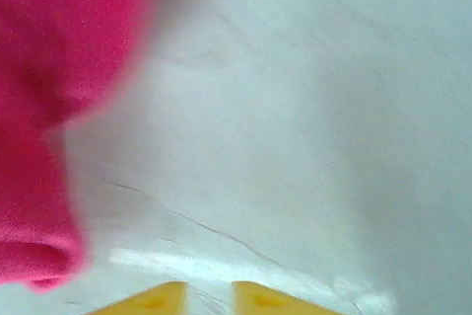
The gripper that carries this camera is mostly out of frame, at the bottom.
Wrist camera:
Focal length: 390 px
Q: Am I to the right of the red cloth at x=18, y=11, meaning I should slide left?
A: Yep
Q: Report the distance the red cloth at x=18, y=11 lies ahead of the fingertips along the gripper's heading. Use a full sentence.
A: Along the tool axis, the red cloth at x=18, y=11 sits beyond the tool tip by 2.9 inches.
